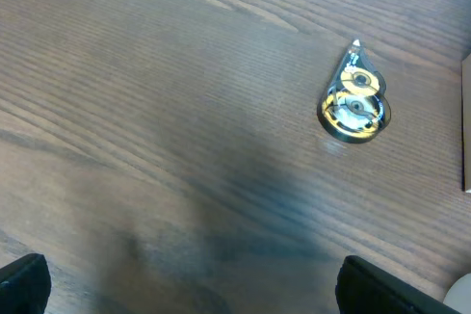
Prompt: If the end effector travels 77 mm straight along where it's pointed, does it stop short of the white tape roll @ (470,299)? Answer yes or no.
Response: No

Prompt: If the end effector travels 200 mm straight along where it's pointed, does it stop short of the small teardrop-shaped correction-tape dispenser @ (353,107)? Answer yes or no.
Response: No

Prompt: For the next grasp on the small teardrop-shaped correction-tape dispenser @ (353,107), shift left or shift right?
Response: Right

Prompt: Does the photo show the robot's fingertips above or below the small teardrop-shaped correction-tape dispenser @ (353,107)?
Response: Below

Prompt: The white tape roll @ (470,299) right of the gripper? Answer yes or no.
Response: Yes

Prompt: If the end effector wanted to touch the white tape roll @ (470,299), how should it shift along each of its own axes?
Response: 140 mm right, 57 mm down and 38 mm forward

